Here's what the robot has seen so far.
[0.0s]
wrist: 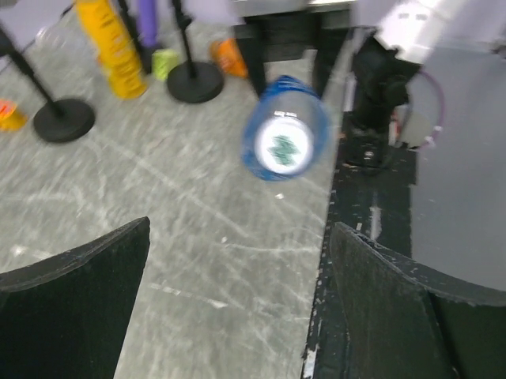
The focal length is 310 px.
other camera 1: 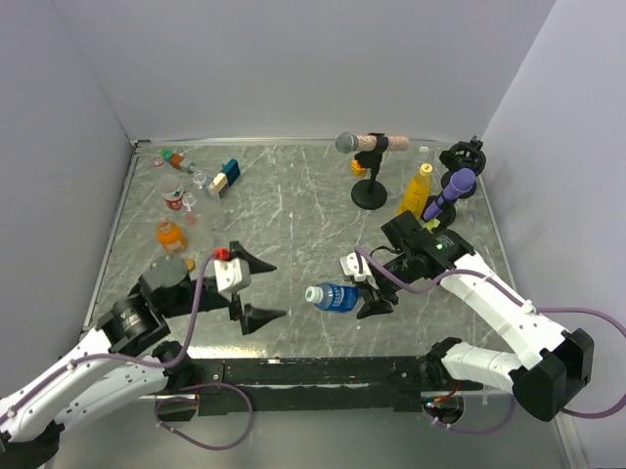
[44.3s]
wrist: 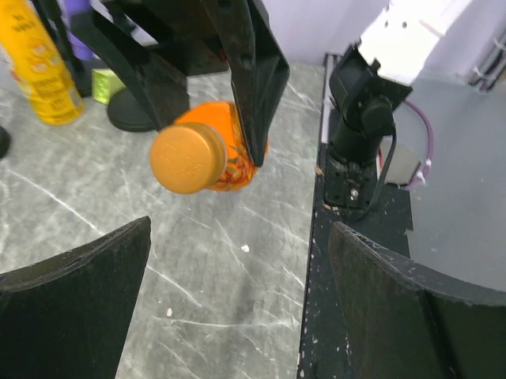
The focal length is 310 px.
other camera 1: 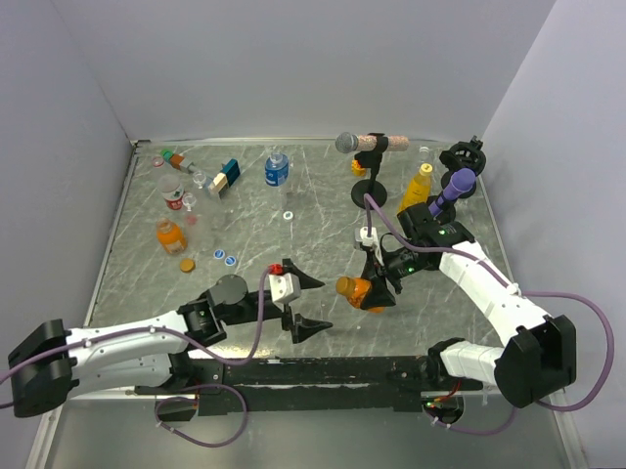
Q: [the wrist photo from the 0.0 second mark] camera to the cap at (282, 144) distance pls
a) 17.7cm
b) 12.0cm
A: a
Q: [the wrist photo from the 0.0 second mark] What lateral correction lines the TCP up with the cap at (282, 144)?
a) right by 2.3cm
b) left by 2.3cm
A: a
